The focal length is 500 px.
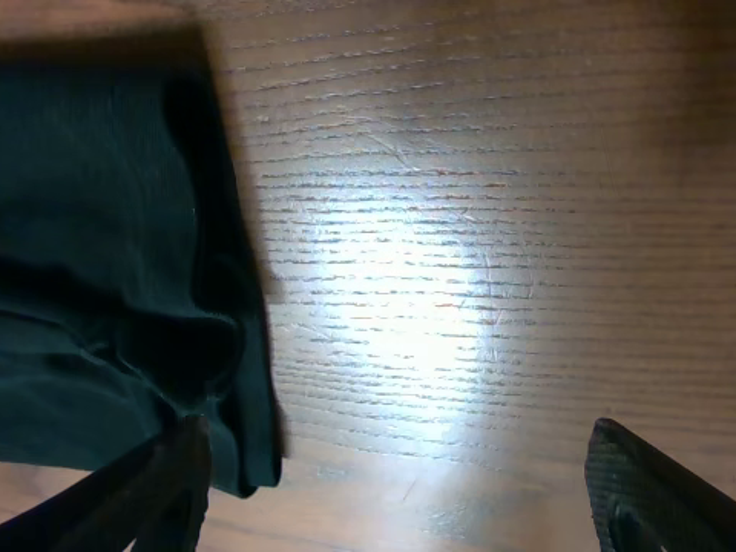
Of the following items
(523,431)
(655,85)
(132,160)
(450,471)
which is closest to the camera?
(655,85)

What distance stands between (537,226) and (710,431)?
101 millimetres

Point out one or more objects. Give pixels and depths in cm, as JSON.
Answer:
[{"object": "table", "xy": [404, 292], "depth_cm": 16.6}]

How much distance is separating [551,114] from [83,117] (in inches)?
5.15

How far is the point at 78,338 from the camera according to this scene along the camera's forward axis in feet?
0.566

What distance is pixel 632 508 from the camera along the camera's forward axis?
76 millimetres

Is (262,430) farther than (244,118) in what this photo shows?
Yes

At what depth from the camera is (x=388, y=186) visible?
0.148 m

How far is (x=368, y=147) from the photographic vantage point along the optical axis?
144 mm

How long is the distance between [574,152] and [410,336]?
0.081m

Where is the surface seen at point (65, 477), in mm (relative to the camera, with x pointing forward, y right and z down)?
(276, -162, 108)

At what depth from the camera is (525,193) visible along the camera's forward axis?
0.458ft

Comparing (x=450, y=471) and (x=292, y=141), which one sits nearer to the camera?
(x=292, y=141)

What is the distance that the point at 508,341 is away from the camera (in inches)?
6.53

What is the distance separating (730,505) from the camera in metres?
0.063

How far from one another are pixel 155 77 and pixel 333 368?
0.370 ft

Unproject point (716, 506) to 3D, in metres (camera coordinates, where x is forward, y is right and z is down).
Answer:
(0.062, 0.046, 0.031)

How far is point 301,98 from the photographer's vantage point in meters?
0.141
